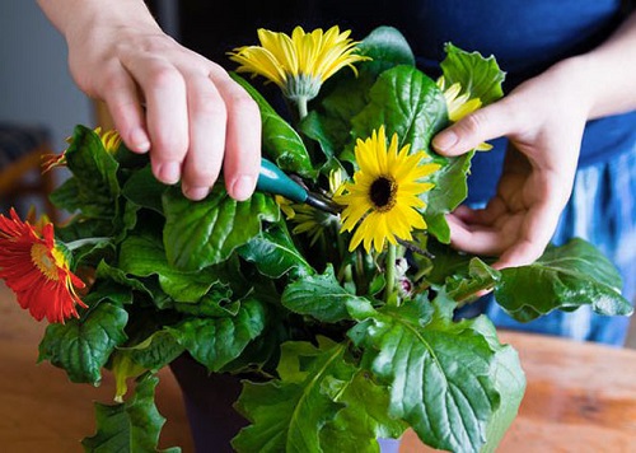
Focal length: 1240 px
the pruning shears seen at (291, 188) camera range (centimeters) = 75.0
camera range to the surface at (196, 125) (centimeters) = 67.8
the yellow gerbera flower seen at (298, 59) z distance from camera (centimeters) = 79.0
